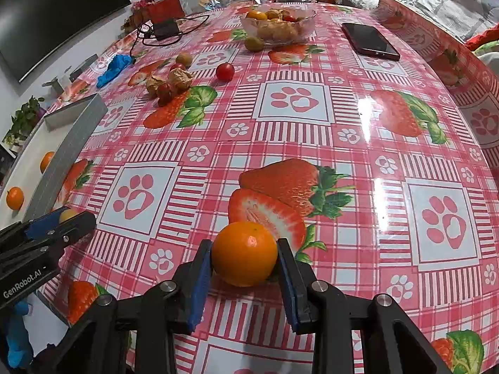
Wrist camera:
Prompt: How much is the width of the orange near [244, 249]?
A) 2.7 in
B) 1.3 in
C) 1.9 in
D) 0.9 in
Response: B)

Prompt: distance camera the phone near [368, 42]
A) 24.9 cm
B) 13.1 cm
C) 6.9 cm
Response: A)

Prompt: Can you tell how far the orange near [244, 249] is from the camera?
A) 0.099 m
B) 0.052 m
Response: A)

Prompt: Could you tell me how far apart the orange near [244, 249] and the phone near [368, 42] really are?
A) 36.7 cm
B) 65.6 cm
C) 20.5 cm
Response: A)

